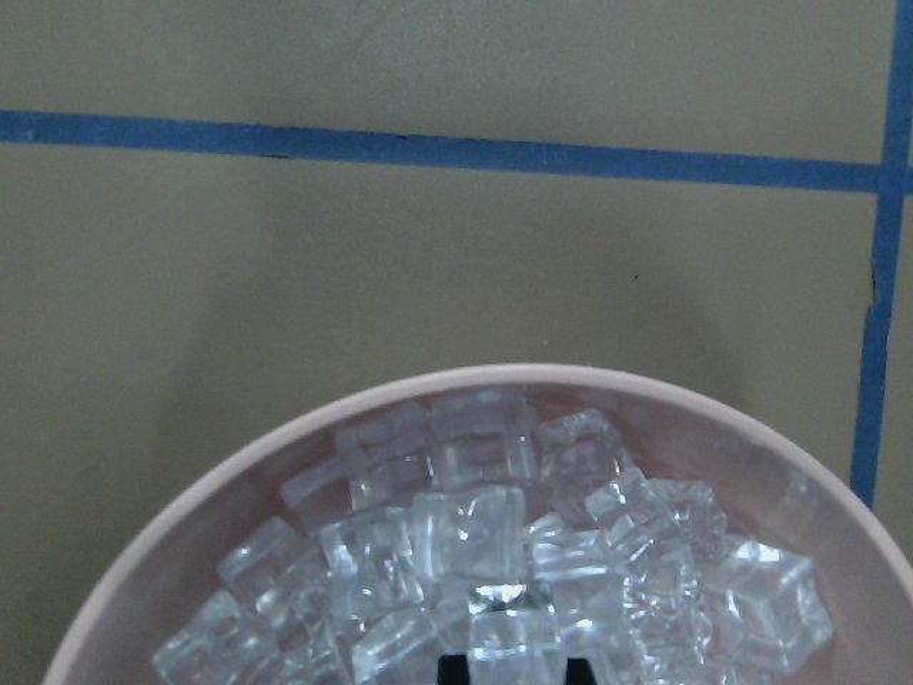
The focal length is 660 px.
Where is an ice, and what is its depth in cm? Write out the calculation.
Pixel: (467, 531)
Edges: (412, 533), (522, 533)
Apparent size = 522 - 412 = 110 px
Real size: about 2.8 cm
Distance from the camera = focal length * real size / apparent size = 660 * 2.8 / 110 = 16.8 cm
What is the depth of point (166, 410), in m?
0.220
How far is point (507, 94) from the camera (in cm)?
21.9
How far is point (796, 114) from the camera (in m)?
0.227
